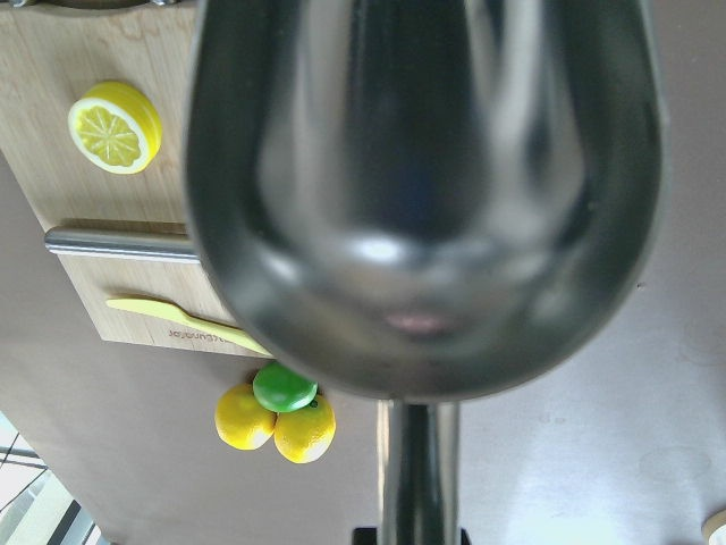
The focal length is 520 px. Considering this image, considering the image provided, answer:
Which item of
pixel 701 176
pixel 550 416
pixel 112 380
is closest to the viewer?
pixel 701 176

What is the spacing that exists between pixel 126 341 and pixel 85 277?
0.286ft

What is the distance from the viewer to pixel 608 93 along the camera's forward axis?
0.18 metres

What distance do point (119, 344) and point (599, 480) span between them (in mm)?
566

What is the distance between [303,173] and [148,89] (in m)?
0.25

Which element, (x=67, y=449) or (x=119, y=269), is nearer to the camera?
(x=119, y=269)

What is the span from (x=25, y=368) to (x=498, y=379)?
2.252 feet

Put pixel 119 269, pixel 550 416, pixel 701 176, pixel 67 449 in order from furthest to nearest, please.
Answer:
1. pixel 67 449
2. pixel 550 416
3. pixel 119 269
4. pixel 701 176

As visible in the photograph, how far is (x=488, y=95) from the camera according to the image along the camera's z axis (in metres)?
0.16

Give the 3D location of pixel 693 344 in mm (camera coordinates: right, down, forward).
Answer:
(280, 63, 445)

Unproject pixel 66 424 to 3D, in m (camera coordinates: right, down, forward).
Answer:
(-0.417, 0.214, 0.732)

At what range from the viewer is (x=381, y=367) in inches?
5.85

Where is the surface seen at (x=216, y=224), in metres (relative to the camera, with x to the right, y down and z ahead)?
(-0.048, -0.015, 0.168)

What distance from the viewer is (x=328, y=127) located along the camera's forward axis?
16.0 centimetres

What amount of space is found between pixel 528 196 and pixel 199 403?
0.57 m

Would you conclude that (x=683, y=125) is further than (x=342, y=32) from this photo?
Yes

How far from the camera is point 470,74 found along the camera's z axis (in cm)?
16.2

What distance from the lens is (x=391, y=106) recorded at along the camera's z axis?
0.16 m

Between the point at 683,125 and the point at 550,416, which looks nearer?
the point at 683,125

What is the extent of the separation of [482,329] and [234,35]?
0.406ft

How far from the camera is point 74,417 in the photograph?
0.71m

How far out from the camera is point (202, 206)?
0.17m

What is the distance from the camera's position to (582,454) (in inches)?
22.60
